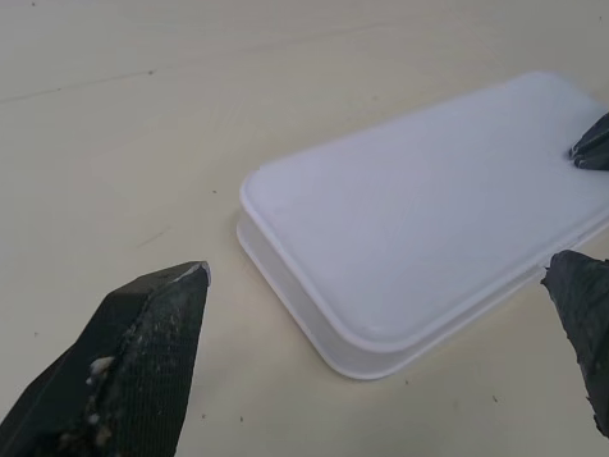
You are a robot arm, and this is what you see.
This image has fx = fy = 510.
| the point at (513, 147) distance from lens | 9.0 inches. |
| depth order the point at (275, 218) vs the point at (334, 448) - farther | The point at (275, 218). |
| more distant of the point at (152, 425) / the point at (343, 353) | The point at (343, 353). |
| the point at (416, 211) z-depth | 7.6 inches. |
| the point at (563, 199) depth (from camera) | 8.4 inches. |
